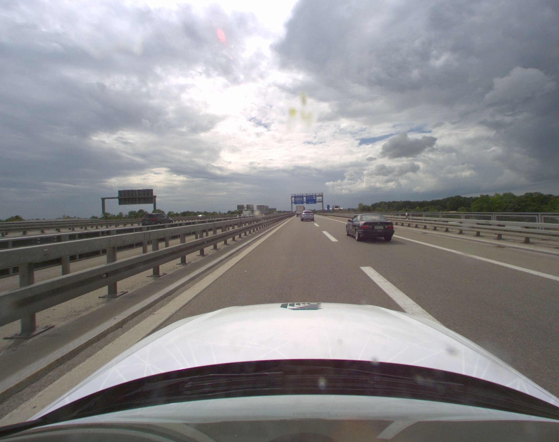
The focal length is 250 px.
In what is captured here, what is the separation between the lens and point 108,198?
72424mm

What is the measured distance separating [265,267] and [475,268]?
17.5 ft

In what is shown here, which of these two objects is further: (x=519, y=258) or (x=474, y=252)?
(x=474, y=252)

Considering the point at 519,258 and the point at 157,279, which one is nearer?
the point at 157,279

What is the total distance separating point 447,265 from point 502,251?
3730 millimetres

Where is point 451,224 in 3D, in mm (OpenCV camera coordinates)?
(9907, 223, 13588)

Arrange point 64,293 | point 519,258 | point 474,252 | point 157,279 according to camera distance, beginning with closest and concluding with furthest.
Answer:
1. point 64,293
2. point 157,279
3. point 519,258
4. point 474,252

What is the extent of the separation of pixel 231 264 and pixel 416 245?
7.38 metres

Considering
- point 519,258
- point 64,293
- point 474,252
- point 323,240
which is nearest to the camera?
point 64,293

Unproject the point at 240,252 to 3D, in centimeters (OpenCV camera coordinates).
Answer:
(-141, 114, 933)

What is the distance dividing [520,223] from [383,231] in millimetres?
5327

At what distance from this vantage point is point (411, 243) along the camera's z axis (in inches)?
408

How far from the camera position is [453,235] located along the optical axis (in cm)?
1255

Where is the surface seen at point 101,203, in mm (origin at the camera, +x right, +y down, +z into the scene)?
(-49256, -5060, 72913)

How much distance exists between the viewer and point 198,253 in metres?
8.66

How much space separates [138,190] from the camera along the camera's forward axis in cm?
7278

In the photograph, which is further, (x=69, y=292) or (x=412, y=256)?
(x=412, y=256)

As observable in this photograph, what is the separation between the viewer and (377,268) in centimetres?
622

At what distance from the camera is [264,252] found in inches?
363

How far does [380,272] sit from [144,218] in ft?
90.1

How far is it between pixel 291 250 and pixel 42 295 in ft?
23.7

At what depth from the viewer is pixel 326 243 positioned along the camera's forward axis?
1115 centimetres

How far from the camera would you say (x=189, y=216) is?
1924 inches
